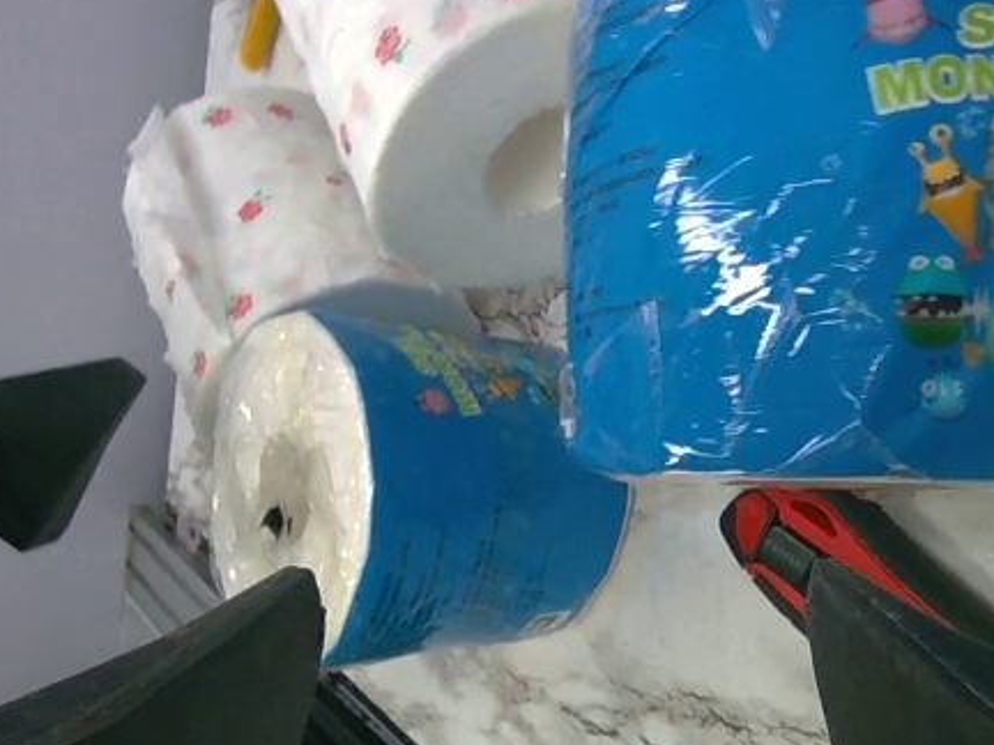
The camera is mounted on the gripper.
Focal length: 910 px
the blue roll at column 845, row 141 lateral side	right
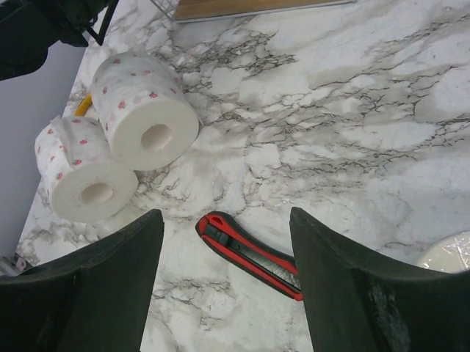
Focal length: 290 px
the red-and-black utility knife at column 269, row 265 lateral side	right
